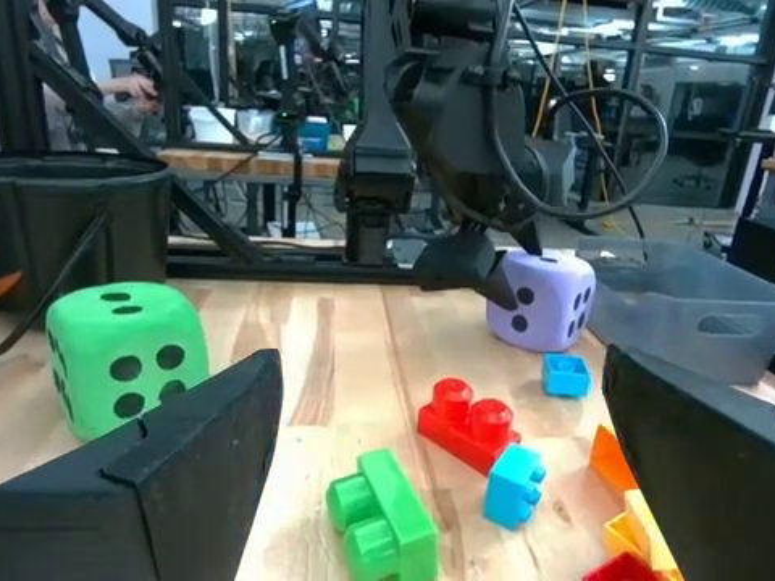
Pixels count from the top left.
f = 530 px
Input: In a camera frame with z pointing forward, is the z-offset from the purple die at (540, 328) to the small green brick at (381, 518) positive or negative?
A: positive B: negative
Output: B
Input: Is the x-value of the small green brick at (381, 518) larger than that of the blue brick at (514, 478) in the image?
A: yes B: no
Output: B
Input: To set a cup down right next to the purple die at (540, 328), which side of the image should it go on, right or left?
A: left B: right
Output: B
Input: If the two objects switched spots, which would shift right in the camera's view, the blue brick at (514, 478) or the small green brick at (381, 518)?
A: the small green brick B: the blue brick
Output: A
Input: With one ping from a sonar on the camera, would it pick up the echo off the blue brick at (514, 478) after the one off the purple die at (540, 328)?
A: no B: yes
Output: A
